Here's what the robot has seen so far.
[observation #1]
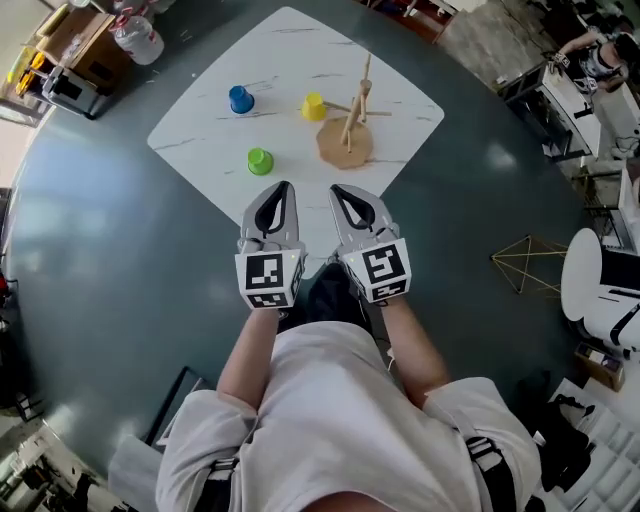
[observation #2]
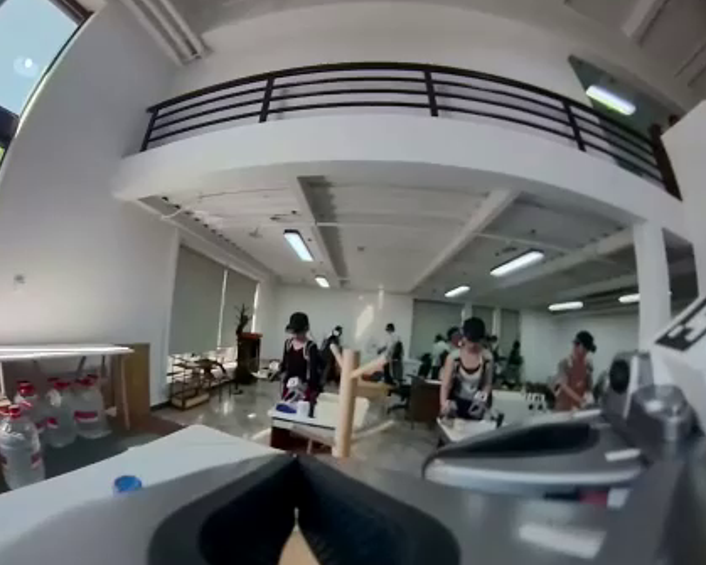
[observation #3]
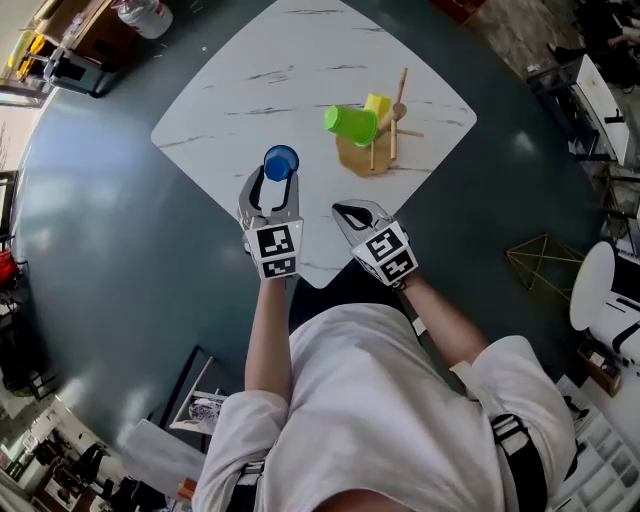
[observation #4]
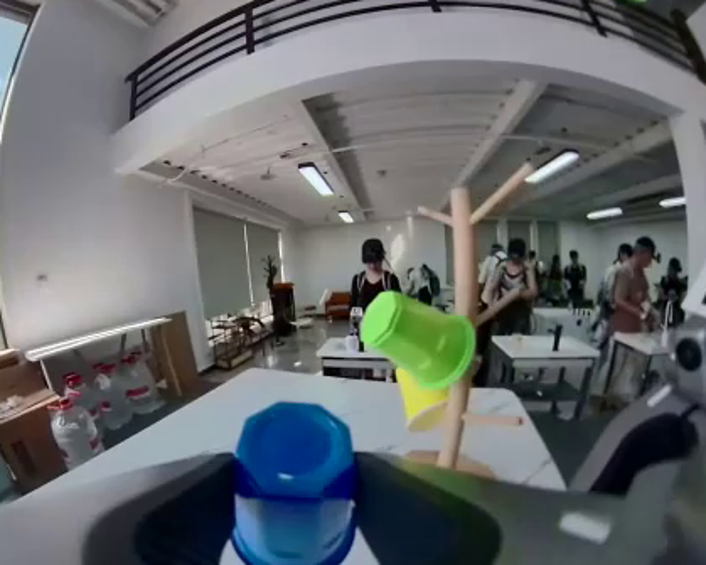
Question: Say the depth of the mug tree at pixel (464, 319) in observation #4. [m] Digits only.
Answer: 0.2

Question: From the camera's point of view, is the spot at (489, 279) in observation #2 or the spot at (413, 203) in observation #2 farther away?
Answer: spot at (489, 279) in observation #2

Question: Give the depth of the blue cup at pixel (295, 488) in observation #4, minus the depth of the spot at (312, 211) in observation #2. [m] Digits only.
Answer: -2.9

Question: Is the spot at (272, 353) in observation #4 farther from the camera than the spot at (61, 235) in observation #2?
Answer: Yes.

